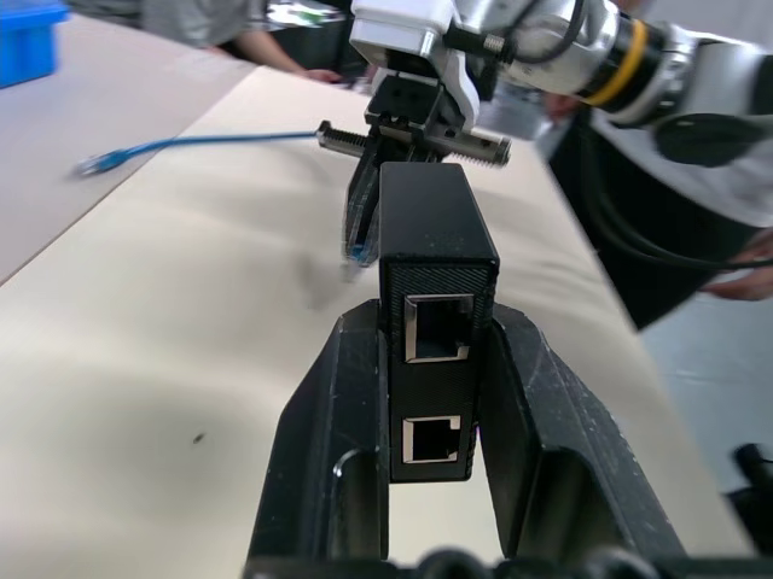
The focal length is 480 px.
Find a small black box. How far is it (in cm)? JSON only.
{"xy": [439, 253], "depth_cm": 7.5}
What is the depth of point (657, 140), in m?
0.328
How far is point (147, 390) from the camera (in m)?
0.214
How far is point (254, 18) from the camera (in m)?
1.237
